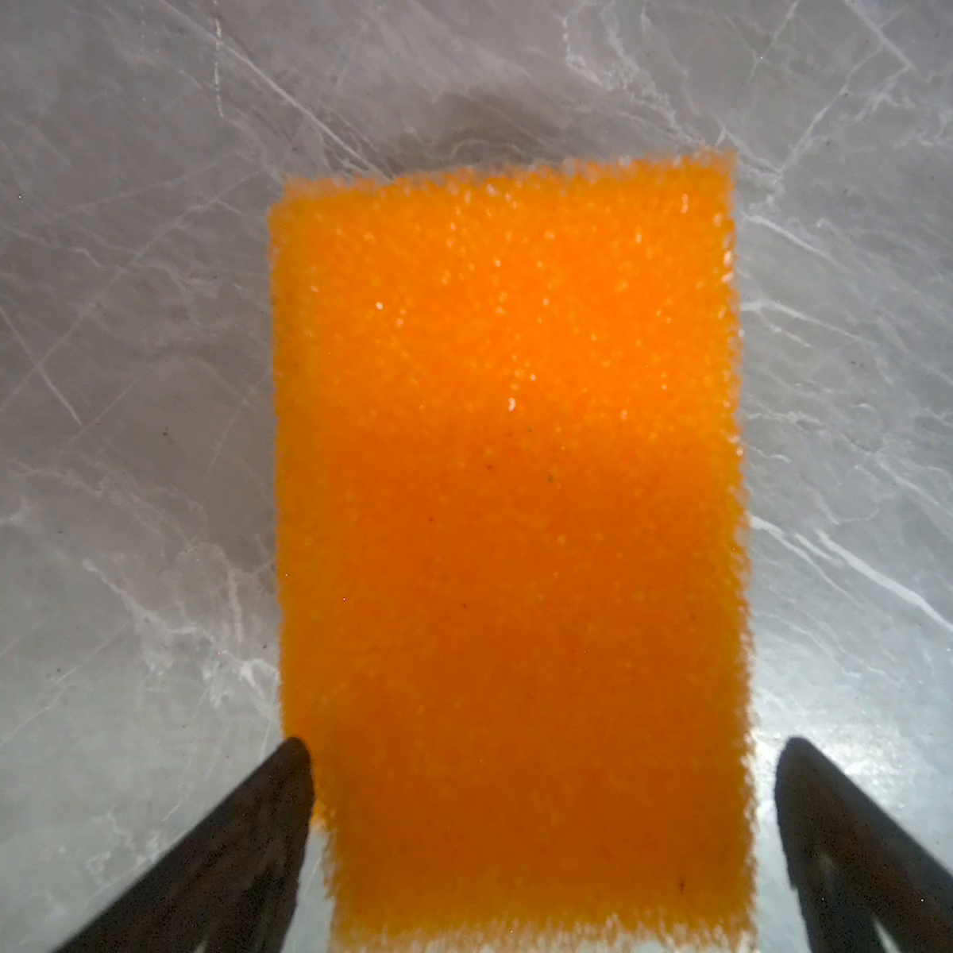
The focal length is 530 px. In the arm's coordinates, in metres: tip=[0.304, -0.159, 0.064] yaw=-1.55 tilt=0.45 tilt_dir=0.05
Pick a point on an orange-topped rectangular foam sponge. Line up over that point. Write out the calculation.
Orange-topped rectangular foam sponge: pixel (542, 414)
Spot straight below the gripper: (543, 662)
Error right in the image ≈ 0.000 m
Error up in the image ≈ 0.058 m
Image right, in the arm's axes = (cos(yaw), sin(yaw)) = (cos(-1.55), sin(-1.55)) = (0.021, -1.000)
Image up, in the arm's axes = (-sin(yaw), cos(yaw)) = (1.000, 0.021)
Move = error right · image right + error up · image up = 0.000 · (0.021, -1.000) + 0.058 · (1.000, 0.021) = (0.058, 0.001) m
New position = tip + move = (0.304, -0.159) + (0.058, 0.001) = (0.362, -0.158) m
Distance to move = √(0.058² + 0.001²) = 0.058 m
Lined up before the move (within 0.02 m)? 0.058 ≥ 0.02, so no
